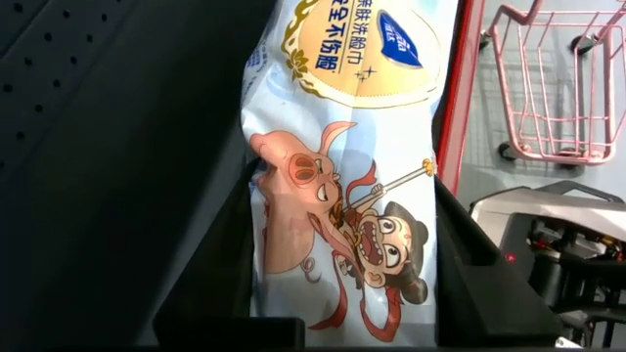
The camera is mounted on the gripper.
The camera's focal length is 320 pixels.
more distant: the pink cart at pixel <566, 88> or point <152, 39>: the pink cart at pixel <566, 88>
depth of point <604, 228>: 30.0 inches
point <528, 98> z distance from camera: 46.0 inches
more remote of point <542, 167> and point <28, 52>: point <542, 167>
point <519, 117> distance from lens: 44.9 inches
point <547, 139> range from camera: 43.2 inches
